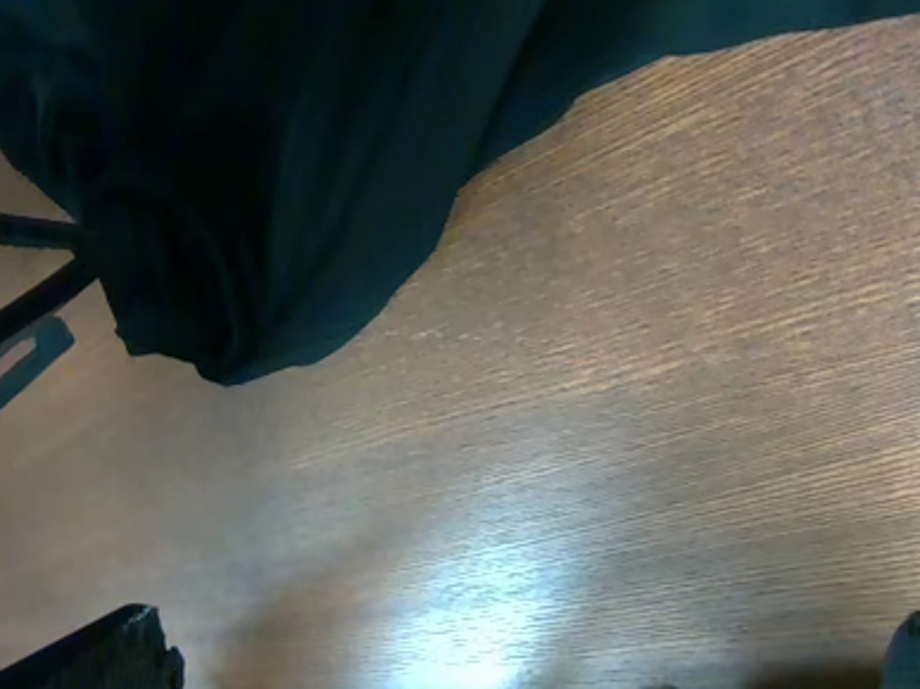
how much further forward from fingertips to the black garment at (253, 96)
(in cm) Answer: About 25.7 cm along the axis.
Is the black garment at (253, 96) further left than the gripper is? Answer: yep
